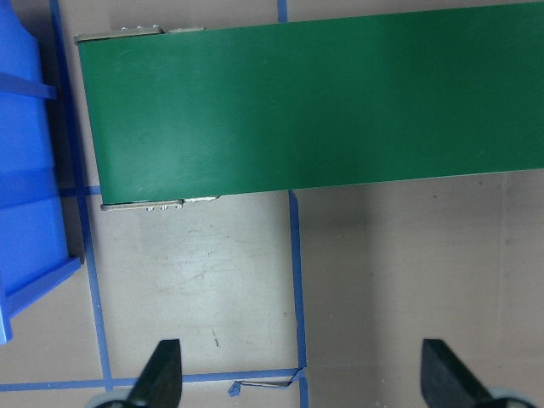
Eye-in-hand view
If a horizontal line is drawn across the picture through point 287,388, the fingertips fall above it.
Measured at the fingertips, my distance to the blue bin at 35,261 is 0.335 m.
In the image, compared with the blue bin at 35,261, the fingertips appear lower.
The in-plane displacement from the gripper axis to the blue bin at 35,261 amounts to 0.249 m left and 0.023 m down.
